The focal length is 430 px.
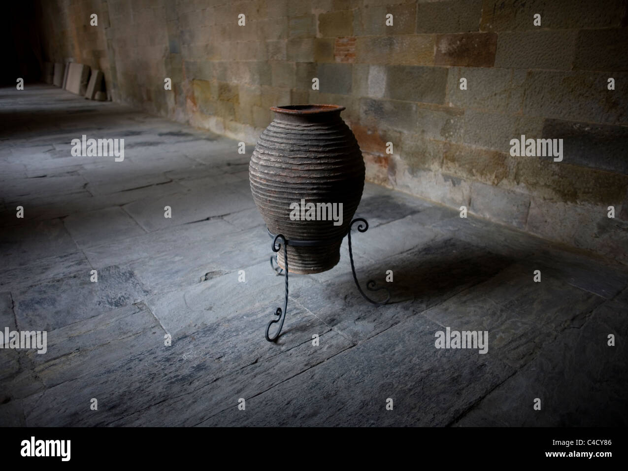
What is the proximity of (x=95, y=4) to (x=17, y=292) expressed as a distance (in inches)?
455

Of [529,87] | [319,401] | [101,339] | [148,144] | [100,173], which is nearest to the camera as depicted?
[319,401]

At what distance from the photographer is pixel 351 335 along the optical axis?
2.23 meters

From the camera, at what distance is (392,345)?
215 centimetres

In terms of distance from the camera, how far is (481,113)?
11.5 feet

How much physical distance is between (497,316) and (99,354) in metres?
2.09

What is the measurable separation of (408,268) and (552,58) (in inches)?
70.6

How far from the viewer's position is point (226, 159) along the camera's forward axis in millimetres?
5811

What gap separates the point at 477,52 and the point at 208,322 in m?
2.93

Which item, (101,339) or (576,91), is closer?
(101,339)

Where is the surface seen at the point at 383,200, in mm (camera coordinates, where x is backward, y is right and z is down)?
(-4215, 688, -344)

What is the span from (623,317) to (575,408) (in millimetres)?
878

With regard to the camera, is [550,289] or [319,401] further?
[550,289]

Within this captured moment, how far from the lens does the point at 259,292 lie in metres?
2.63

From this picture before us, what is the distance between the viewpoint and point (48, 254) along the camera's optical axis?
10.1ft

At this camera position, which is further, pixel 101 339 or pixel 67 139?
pixel 67 139

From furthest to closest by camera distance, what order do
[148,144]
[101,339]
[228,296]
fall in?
[148,144], [228,296], [101,339]

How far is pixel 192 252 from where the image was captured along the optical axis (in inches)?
125

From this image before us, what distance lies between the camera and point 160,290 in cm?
265

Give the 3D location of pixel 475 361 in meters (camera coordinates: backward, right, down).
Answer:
(-2.04, 0.78, 0.60)

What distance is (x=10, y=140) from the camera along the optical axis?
684 cm

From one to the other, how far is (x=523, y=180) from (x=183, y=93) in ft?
22.4
